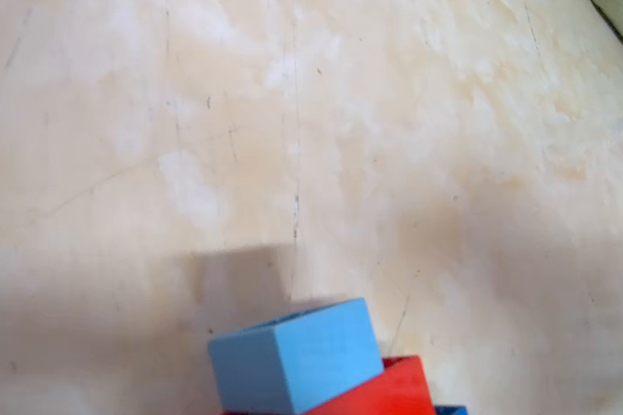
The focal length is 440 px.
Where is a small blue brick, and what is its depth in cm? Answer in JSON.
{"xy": [296, 361], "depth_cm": 10.1}
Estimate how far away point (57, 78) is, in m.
0.113
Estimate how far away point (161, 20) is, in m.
0.135
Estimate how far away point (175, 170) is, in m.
0.127
